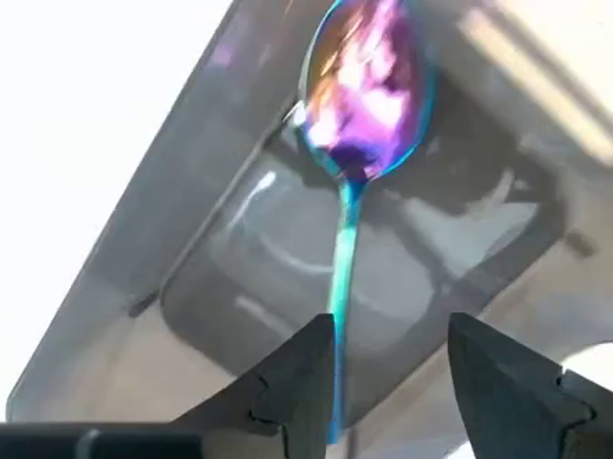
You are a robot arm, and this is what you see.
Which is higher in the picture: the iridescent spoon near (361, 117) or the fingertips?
the iridescent spoon near (361, 117)
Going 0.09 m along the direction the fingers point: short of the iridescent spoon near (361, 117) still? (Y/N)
N
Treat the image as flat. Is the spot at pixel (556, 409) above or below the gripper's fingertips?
below
